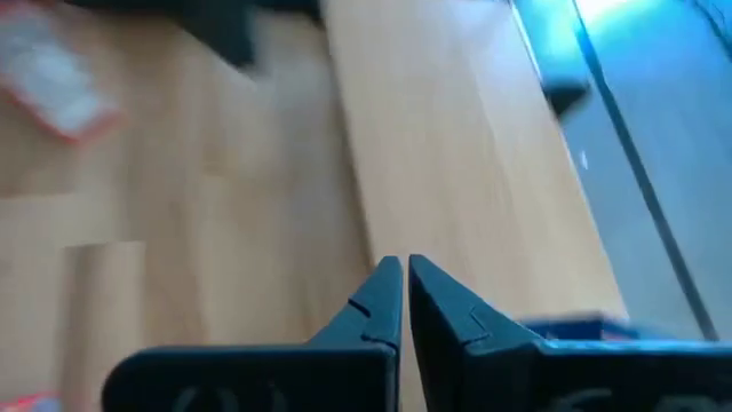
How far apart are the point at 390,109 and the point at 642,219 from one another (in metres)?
1.620

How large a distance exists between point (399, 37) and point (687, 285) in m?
1.692

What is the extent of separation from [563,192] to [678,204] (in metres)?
1.639

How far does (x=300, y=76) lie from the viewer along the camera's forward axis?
348 mm

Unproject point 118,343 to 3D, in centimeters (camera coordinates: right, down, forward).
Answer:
(-16.8, 9.1, 24.2)

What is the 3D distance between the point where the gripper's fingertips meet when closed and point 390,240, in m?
0.160

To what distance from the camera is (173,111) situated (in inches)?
11.99

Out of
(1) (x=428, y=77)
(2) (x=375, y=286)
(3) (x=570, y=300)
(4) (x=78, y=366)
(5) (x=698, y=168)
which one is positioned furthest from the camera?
(5) (x=698, y=168)

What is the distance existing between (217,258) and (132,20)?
229 millimetres

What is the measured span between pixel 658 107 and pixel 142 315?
6.836 feet

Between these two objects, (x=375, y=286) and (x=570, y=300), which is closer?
(x=375, y=286)

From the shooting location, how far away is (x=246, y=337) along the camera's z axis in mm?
263

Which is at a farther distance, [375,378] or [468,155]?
[468,155]

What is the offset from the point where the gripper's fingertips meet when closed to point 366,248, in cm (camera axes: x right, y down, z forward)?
(-1.6, 1.7, 19.8)

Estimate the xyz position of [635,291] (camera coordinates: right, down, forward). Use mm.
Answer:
(979, 319, 1372)

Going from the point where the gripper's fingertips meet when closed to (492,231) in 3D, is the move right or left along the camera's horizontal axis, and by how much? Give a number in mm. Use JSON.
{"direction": "right", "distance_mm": 83}

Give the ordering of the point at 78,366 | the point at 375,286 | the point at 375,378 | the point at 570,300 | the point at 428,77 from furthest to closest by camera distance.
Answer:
1. the point at 428,77
2. the point at 570,300
3. the point at 78,366
4. the point at 375,286
5. the point at 375,378

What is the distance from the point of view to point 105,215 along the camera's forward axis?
26.6 centimetres

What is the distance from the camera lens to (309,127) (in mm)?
332

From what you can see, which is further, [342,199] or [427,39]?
[427,39]

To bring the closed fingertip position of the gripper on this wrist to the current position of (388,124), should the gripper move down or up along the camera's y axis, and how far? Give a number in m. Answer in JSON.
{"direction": "up", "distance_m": 0.085}

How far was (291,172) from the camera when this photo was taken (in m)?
0.313

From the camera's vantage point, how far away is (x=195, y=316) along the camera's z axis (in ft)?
0.848

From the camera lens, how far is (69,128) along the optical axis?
0.280 metres

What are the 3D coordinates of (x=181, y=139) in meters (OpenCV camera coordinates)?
(-0.155, -0.054, 0.298)

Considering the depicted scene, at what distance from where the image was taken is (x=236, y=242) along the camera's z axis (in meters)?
0.283

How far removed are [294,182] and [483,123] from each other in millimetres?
173
